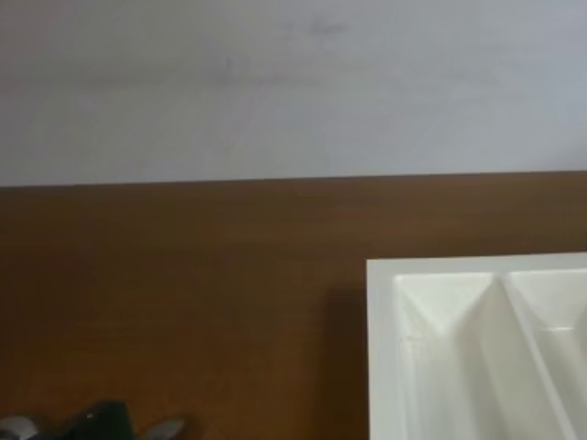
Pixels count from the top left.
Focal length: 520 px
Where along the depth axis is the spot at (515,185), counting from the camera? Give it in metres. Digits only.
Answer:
0.551
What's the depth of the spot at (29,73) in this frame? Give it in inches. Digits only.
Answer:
23.6
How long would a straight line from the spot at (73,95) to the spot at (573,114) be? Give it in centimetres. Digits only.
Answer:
55.2
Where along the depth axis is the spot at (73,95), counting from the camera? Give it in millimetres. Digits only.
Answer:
605
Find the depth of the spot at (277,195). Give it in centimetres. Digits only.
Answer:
58.6
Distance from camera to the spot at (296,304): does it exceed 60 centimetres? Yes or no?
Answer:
no
